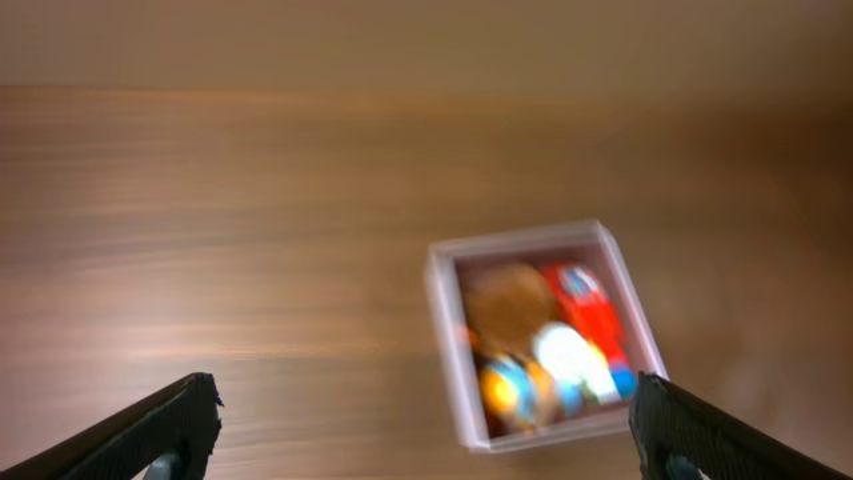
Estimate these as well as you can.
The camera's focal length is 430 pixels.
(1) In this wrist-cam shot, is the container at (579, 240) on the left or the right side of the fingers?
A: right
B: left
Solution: A: right
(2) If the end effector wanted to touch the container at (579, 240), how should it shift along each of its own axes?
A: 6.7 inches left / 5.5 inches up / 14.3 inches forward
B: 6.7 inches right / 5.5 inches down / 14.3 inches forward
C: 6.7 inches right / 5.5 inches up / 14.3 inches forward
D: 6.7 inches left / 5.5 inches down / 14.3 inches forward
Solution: B: 6.7 inches right / 5.5 inches down / 14.3 inches forward
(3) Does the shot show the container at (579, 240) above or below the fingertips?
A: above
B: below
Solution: A: above
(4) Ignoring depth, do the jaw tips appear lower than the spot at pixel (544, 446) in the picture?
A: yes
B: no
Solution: B: no
